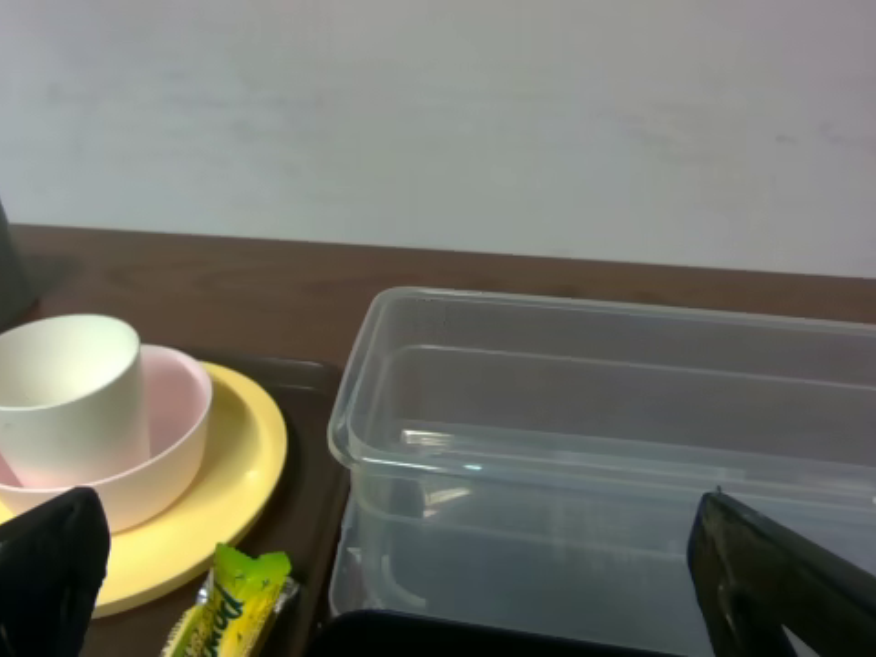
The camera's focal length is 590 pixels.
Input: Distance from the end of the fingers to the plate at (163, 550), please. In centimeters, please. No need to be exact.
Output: ~23 cm
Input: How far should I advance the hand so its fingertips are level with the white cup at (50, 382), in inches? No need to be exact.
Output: ~7 in
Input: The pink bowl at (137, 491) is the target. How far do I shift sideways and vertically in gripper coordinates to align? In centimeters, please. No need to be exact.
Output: Left by 12 cm, down by 12 cm
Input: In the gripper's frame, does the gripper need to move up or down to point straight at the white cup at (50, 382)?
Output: Down
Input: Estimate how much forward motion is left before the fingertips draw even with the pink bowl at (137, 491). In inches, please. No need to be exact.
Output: ~6 in
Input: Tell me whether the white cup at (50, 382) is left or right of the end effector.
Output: Left
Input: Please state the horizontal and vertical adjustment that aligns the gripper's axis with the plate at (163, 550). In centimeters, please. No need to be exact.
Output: Left by 11 cm, down by 14 cm
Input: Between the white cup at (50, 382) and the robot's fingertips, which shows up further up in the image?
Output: The white cup at (50, 382)
